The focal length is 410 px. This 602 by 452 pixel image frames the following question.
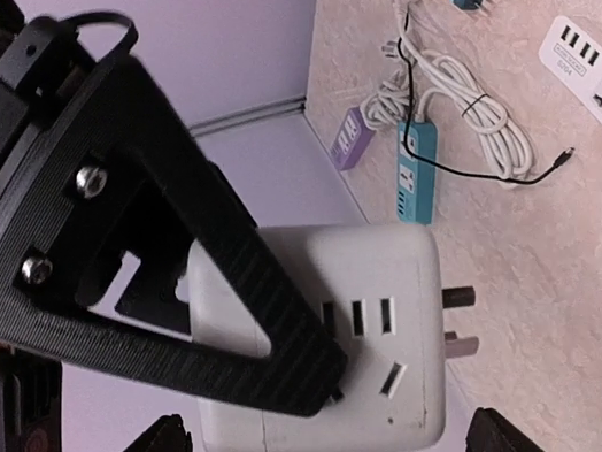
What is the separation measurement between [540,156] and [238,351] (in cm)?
37.3

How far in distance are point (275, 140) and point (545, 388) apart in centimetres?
76.2

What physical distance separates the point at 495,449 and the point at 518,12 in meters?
0.376

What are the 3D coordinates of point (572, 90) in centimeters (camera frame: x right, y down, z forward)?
(21.2, -10.8, 25.6)

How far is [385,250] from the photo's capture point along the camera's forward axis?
8.7 centimetres

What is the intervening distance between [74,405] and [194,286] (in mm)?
728

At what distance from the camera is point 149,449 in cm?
7.5

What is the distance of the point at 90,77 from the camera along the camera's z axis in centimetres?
6.9

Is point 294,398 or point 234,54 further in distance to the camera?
point 234,54

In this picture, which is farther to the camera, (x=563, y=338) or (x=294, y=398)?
(x=563, y=338)

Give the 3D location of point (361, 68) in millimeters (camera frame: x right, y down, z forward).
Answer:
(96, -257, 624)

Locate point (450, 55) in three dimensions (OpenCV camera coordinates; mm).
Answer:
(171, -198, 419)

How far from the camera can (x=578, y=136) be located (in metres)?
0.293

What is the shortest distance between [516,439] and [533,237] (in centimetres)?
37.9

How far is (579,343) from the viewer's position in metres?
0.350

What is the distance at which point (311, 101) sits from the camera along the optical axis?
872 mm

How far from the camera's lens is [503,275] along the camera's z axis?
17.79 inches

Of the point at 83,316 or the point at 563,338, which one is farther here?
the point at 563,338

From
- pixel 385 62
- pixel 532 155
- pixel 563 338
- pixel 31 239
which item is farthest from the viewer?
pixel 385 62

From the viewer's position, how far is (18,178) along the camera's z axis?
0.216 ft

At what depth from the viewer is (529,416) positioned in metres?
0.460

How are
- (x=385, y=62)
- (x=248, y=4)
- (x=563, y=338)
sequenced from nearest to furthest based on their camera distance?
(x=563, y=338) < (x=385, y=62) < (x=248, y=4)

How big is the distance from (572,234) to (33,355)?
0.417 m
